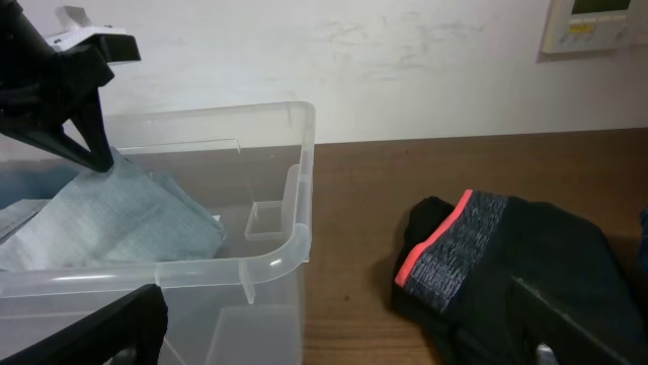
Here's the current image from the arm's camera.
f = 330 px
### Pixel (266, 191) is less than 32 in from camera, true?
yes

### Which is closer: pixel (27, 99), pixel (95, 188)?
pixel (27, 99)

### What's the camera depth reading for pixel (525, 157)?
~20.9 in

